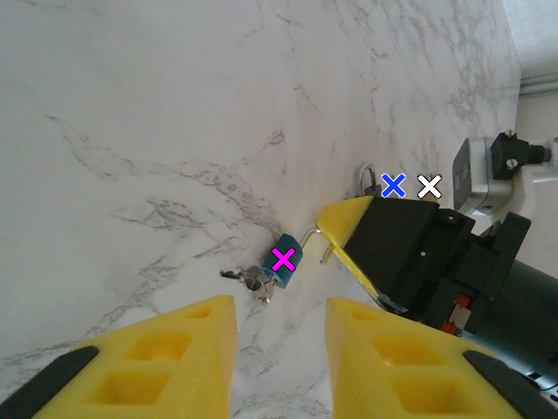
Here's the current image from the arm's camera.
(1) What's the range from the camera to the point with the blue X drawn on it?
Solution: 31.5 cm.
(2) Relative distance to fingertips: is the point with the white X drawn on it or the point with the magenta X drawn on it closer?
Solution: The point with the magenta X drawn on it.
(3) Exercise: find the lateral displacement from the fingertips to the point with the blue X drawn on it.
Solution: 10.2 cm right.
